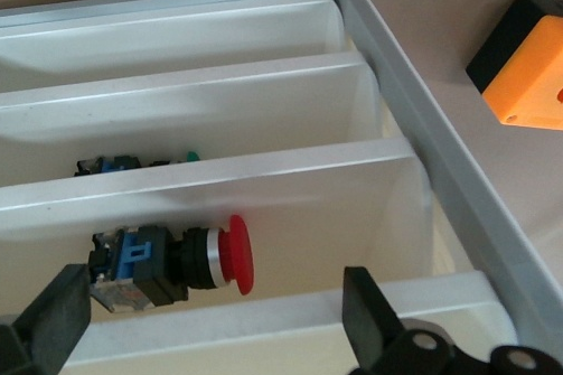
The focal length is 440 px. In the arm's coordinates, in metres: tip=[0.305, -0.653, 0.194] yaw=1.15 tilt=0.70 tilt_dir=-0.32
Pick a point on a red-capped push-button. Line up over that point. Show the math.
Red-capped push-button: pixel (176, 259)
Spot straight below the gripper: (216, 289)
Error right in the image ≈ -0.020 m
Error up in the image ≈ -0.033 m (measured parallel to the ground, though from here the point appears above the landing spot)
Image right, in the arm's axes = (cos(yaw), sin(yaw)) = (cos(1.15), sin(1.15)) = (0.408, 0.913)
Image up, in the arm's axes = (-sin(yaw), cos(yaw)) = (-0.913, 0.408)
Move = error right × image right + error up × image up = -0.020 × (0.408, 0.913) + (-0.033) × (-0.913, 0.408) = (0.022, -0.032) m
New position = tip + move = (0.305, -0.653) + (0.022, -0.032) = (0.327, -0.685) m
Distance to move = √(0.022² + (-0.032)²) = 0.039 m
Lined up already (within 0.02 m)? 0.039 ≥ 0.02, so no
